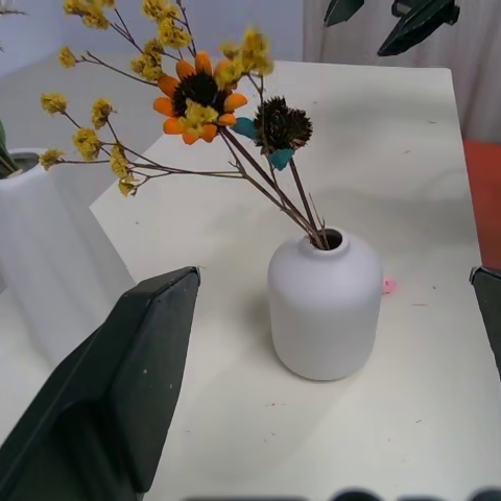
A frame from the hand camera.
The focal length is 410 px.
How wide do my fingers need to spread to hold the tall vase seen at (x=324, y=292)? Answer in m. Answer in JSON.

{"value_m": 0.064}

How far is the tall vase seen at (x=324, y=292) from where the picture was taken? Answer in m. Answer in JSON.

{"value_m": 0.223}

